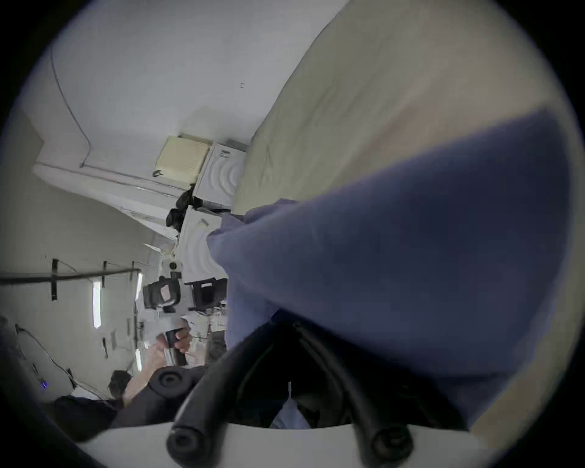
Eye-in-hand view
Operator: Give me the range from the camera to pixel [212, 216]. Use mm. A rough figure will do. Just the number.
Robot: 1241
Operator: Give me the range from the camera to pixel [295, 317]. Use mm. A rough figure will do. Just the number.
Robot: 97
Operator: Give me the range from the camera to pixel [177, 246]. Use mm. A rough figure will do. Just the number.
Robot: 1087
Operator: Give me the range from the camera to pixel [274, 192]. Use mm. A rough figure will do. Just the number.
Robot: 287
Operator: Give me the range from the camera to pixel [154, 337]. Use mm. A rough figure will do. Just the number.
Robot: 210
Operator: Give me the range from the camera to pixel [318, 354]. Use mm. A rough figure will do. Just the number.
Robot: 64
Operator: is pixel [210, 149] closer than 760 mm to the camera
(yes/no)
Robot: No
